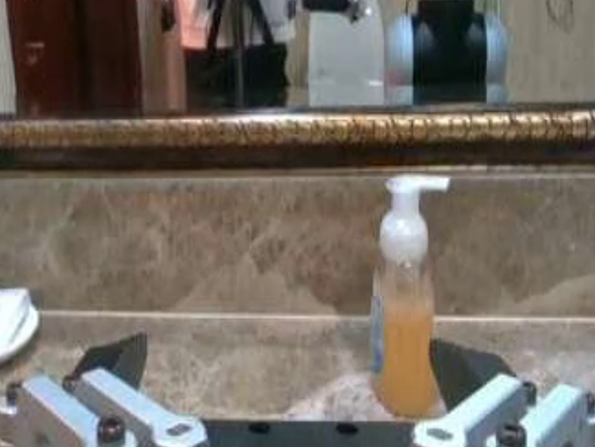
Can you tell how far the spot at (177,212) is from the camera?
a) 103.4cm b) 63.3cm
Answer:
b
Is the spot at (386,381) more remote from the camera than the spot at (138,83)?
a) Yes b) No
Answer:
b
depth check: the spot at (544,416) vs the spot at (461,168), which is farther
a) the spot at (544,416) b) the spot at (461,168)
Answer:
b
what is distance of the spot at (533,67) to the camera
a) 546.3cm b) 271.6cm c) 1098.6cm d) 2209.5cm
Answer:
b
Could you check if the spot at (327,208) is closer to the camera than 26cm?
a) No b) Yes
Answer:
a
